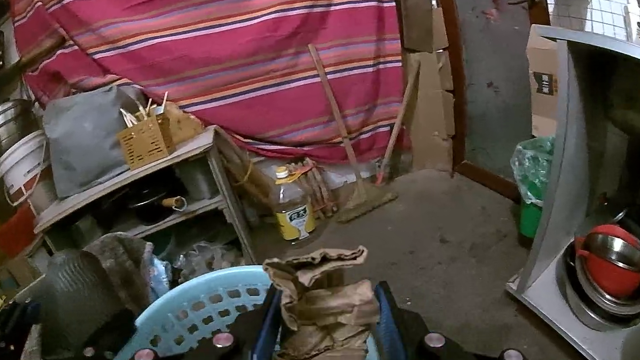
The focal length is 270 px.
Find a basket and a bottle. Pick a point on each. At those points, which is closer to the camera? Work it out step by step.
Basket: at (145, 143), depth ≈ 66.1 cm
Bottle: at (293, 207), depth ≈ 107.4 cm
Depths: 66.1 < 107.4
Closer: basket
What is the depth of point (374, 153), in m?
1.406
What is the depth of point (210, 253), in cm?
96.7
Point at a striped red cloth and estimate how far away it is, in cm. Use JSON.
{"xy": [209, 15], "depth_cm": 81.1}
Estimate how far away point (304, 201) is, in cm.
110.0
